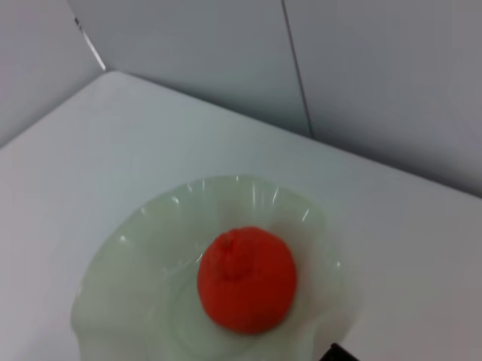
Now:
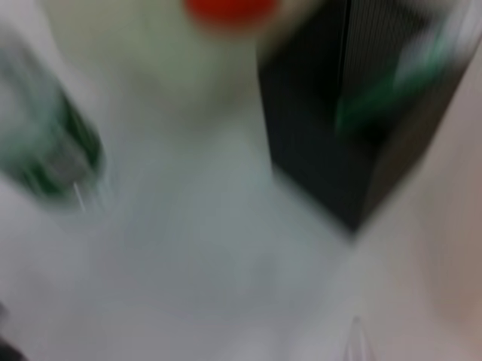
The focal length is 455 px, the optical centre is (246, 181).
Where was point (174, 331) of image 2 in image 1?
out of view
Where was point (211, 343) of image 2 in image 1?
out of view
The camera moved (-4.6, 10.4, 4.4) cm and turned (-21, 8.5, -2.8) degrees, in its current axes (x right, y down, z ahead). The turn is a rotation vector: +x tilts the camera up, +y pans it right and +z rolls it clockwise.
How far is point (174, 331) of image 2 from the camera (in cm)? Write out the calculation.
Same point in image 1: out of view, so can't triangulate
Depth ~ 27.1 cm
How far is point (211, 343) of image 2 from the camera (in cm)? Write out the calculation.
Same point in image 1: out of view, so can't triangulate
Depth ~ 26.6 cm
